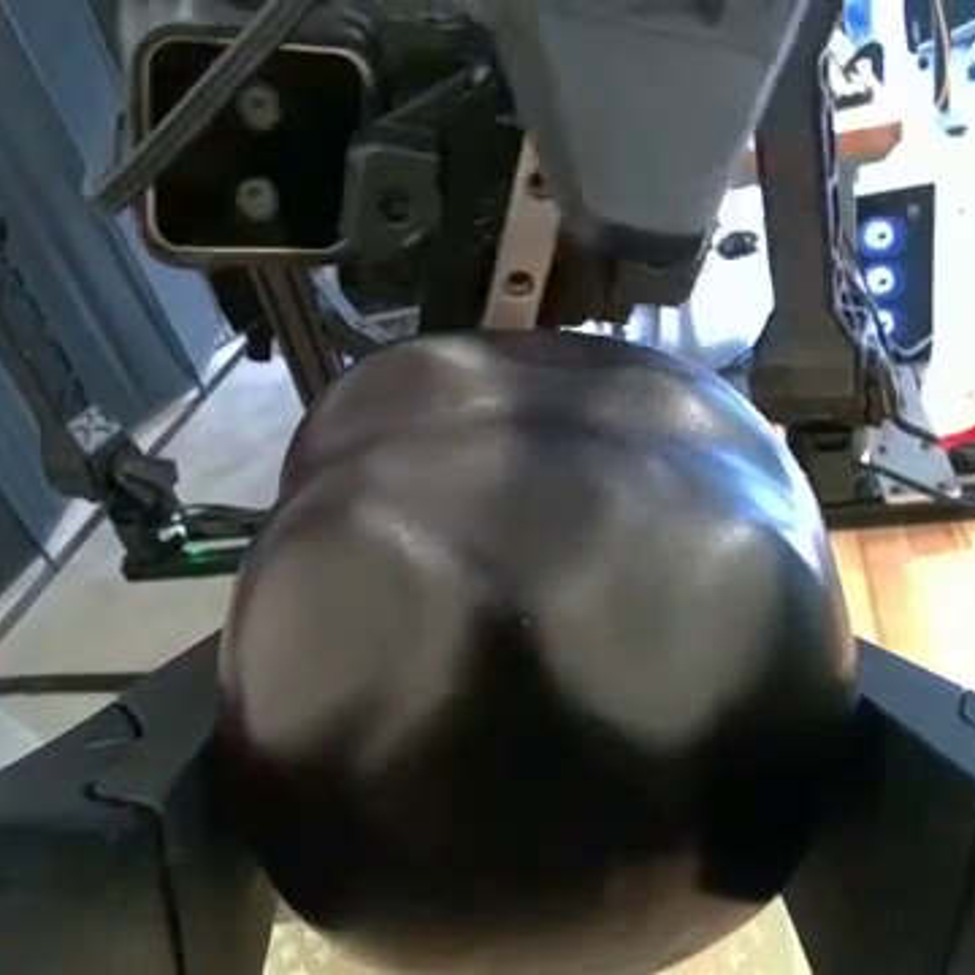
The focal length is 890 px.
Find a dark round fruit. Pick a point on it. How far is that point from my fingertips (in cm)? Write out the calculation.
Where the fingertips would meet: at (532, 632), depth ≈ 10.9 cm
Dark round fruit: at (534, 729), depth ≈ 5.6 cm
Forward = object depth - fingertip depth = 5.6 - 10.9 = -5.3 cm
Right of the fingertips ≈ -0.5 cm
Down from the fingertips ≈ -0.3 cm
Distance = sqrt(forward^2 + right^2 + down^2) = sqrt((-5.3)^2 + (-0.5)^2 + (-0.3)^2) = 5.3 cm
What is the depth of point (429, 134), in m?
0.17
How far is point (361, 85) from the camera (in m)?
0.17
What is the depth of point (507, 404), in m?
0.06
